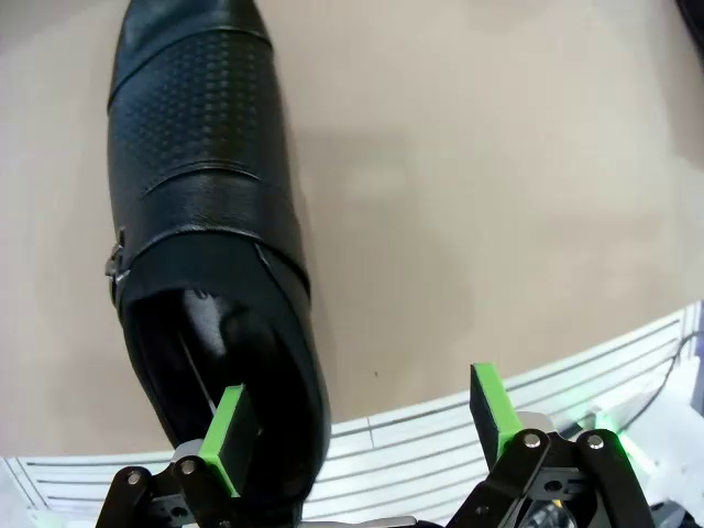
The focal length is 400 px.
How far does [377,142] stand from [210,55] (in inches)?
3.80

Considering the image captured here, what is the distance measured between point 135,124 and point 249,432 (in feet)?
0.427

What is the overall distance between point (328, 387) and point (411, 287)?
7.7cm

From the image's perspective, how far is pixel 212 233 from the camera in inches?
4.63

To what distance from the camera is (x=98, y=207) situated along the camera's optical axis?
186 mm

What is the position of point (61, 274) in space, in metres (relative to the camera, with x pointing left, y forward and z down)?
(0.171, 0.190, 0.002)

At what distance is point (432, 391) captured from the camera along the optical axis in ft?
0.794

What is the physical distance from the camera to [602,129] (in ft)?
0.720

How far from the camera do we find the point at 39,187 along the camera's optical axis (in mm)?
176

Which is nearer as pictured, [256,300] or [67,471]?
[256,300]

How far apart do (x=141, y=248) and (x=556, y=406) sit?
0.484 metres

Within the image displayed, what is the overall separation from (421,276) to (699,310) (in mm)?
552

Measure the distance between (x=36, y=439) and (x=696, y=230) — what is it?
0.559 m

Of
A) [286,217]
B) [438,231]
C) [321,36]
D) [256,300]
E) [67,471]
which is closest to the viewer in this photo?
[256,300]

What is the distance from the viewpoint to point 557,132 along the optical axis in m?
0.215

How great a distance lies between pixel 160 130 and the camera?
135 millimetres

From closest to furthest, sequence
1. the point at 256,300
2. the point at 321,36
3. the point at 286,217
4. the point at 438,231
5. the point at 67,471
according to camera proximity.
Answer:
1. the point at 256,300
2. the point at 286,217
3. the point at 321,36
4. the point at 438,231
5. the point at 67,471

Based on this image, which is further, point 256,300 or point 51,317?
point 51,317

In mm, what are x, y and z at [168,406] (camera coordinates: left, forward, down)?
(71, 136, 52)

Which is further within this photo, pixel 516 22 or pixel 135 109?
pixel 516 22

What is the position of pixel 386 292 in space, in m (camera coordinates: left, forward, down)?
(-0.018, 0.221, 0.012)

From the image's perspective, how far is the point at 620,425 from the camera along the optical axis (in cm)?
44.4

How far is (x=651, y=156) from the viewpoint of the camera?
0.230m
